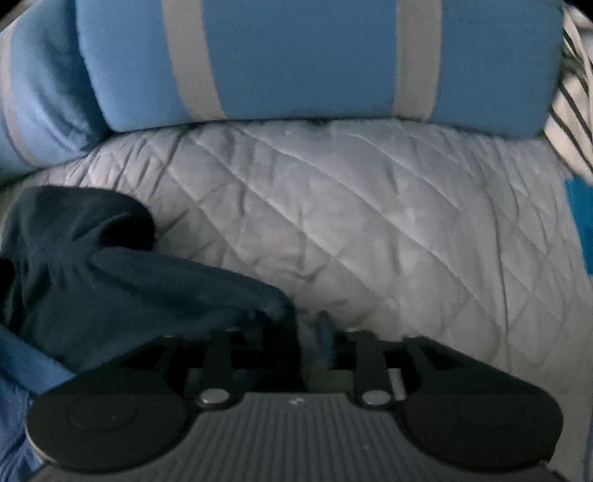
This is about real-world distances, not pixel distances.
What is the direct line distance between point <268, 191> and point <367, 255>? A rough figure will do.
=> ~100mm.
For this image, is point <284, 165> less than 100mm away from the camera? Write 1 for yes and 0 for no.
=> 0
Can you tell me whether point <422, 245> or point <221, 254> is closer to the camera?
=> Point <422, 245>.
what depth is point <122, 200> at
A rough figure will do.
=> ~180mm.
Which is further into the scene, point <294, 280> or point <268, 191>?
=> Point <268, 191>.
